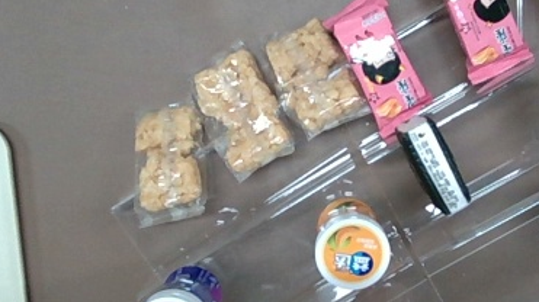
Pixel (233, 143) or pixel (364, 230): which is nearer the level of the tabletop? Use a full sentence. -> Of pixel (233, 143) and pixel (364, 230), pixel (233, 143) is lower.
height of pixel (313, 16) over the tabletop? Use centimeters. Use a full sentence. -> Pixel (313, 16) is 0.0 centimeters above the tabletop.
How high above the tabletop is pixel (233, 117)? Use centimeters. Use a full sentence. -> Relative to the tabletop, the height of pixel (233, 117) is 3.6 centimeters.
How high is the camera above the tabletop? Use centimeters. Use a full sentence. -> The lens's height over the tabletop is 56.6 centimeters.
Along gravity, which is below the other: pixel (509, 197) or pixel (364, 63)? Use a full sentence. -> Of pixel (509, 197) and pixel (364, 63), pixel (509, 197) is lower.
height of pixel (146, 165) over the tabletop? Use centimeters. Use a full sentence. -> Measured up from the tabletop, pixel (146, 165) is at 4.1 centimeters.
